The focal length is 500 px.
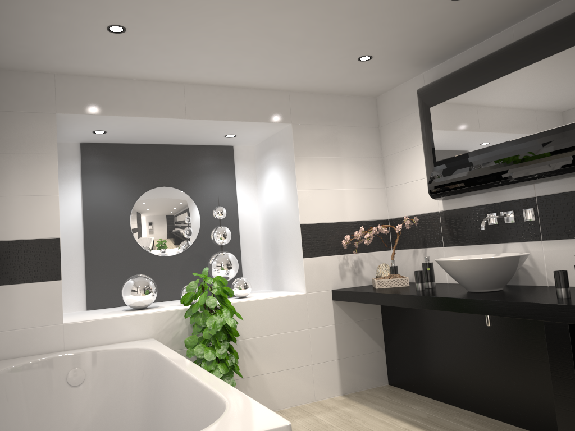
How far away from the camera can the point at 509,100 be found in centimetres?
297

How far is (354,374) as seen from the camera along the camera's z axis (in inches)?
161

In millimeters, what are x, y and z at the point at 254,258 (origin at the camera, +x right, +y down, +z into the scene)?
(-314, 567, 4757)

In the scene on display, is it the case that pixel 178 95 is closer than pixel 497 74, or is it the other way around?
pixel 497 74

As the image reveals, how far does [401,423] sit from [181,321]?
65.0 inches

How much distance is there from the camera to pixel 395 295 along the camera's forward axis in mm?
3357

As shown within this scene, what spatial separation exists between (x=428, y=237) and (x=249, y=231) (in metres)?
1.68

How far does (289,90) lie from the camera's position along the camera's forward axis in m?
4.17

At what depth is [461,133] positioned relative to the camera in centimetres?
332

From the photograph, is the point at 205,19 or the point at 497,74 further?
the point at 497,74

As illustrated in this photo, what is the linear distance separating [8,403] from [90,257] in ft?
4.99

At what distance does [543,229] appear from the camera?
121 inches

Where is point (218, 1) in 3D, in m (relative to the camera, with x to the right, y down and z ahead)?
(-0.37, -1.04, 2.63)

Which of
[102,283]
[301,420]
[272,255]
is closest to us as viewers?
[301,420]

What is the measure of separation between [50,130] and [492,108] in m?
2.87

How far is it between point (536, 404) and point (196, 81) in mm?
3137

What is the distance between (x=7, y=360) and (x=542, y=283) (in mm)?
3309

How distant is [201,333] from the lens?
3598 millimetres

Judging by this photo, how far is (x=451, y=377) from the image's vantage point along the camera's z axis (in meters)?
3.56

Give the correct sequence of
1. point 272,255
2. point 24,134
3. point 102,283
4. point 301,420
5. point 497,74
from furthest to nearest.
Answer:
point 272,255, point 102,283, point 301,420, point 24,134, point 497,74

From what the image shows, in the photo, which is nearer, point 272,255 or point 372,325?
point 372,325

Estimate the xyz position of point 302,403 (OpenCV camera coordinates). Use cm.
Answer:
(12, 159, 386)

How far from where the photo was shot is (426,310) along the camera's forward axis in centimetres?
378
